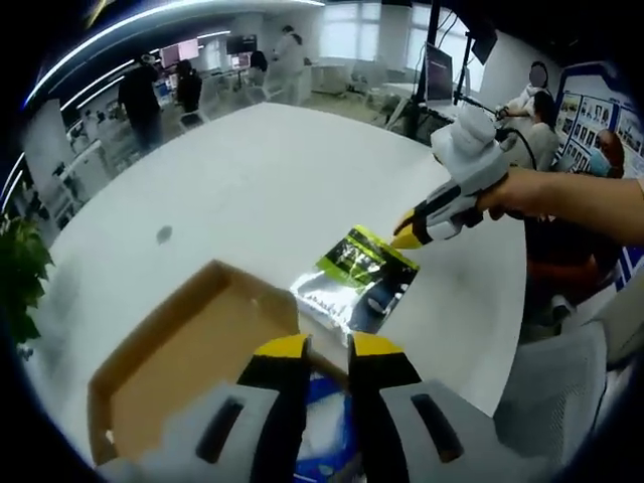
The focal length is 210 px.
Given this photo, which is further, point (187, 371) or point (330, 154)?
point (330, 154)

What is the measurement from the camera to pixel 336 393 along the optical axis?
0.15 meters

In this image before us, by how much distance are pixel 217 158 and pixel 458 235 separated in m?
0.59

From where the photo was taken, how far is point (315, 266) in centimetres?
28.9

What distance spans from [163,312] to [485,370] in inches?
16.33

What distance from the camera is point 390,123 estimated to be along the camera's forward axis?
1.92m

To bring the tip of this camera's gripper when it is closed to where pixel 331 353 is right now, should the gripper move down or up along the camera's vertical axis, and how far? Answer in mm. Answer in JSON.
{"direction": "down", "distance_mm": 77}

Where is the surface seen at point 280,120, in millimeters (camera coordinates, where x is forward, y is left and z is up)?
(671, 179, 433)

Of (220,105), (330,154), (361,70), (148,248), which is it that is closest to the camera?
(148,248)

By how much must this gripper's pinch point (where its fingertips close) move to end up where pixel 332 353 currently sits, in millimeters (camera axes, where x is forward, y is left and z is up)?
(90, -6, -77)

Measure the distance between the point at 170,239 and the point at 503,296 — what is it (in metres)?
0.58

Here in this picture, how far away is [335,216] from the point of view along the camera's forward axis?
352 mm

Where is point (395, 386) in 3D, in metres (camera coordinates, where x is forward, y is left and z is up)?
(0.064, -0.025, -0.056)

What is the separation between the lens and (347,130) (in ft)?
2.00

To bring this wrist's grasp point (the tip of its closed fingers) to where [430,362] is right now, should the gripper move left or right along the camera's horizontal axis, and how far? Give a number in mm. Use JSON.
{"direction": "right", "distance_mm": 123}

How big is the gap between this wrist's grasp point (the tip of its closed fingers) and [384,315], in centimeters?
14.6

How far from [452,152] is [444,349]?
226 mm

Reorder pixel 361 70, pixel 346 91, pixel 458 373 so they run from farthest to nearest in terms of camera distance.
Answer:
pixel 346 91 > pixel 361 70 > pixel 458 373

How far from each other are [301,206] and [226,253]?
149mm

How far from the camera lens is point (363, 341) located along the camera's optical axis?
103 mm

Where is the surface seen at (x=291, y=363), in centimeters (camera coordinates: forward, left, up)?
(8.0, 1.7, -5.4)

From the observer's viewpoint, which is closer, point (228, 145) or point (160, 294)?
point (160, 294)

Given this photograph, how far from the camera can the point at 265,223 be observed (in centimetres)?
33.7

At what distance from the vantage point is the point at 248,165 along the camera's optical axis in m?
0.46

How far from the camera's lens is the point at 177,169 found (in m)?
0.46

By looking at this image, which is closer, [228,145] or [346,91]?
[228,145]
